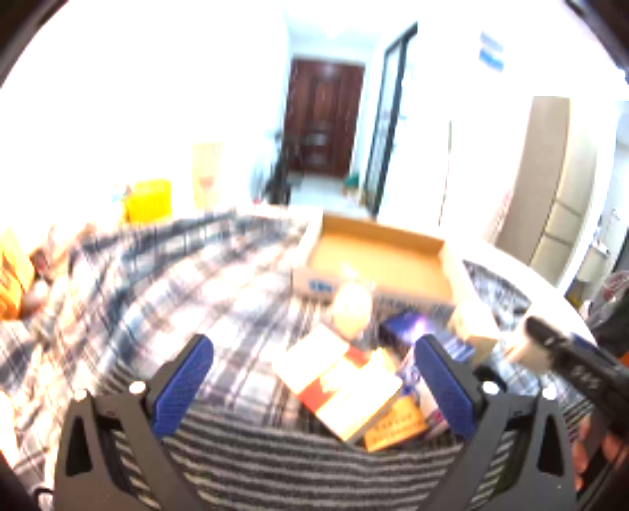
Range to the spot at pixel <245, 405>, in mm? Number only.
166
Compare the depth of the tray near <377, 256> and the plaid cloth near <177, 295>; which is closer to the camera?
plaid cloth
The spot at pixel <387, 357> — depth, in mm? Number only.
199
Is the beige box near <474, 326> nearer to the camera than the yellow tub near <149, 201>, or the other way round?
beige box
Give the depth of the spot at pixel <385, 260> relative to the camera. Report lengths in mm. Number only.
380
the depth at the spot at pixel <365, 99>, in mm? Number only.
3033
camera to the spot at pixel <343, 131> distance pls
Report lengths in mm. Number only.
3604
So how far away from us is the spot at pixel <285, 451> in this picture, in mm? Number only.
113
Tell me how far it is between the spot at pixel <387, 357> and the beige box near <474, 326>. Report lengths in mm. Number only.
99
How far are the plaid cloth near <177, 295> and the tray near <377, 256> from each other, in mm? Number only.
305
